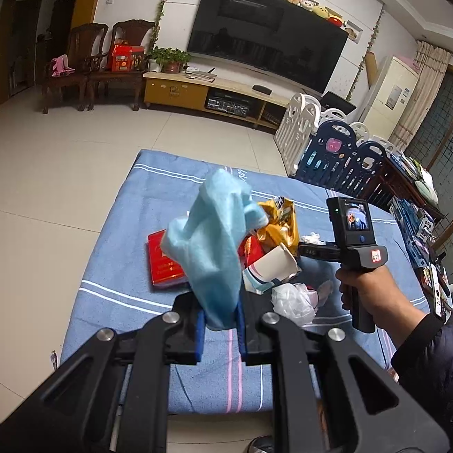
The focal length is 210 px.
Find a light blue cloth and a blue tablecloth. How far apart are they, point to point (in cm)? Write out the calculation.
Light blue cloth: pixel (214, 240), depth ≈ 8.3 cm
Blue tablecloth: pixel (113, 289), depth ≈ 27.4 cm
Gap in the image plane ≈ 17.6 cm
Depth gap = 27.4 − 8.3 = 19.1 cm
Straight-line distance = √(gap in the image plane² + depth gap²) = √(17.6² + 19.1²) = 26.0 cm
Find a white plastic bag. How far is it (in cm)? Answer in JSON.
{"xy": [292, 303], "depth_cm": 28.0}
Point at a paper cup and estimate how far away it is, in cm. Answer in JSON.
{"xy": [273, 265], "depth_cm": 28.0}
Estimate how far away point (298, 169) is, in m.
1.518
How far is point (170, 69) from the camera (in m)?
1.696
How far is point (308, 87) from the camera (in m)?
2.044
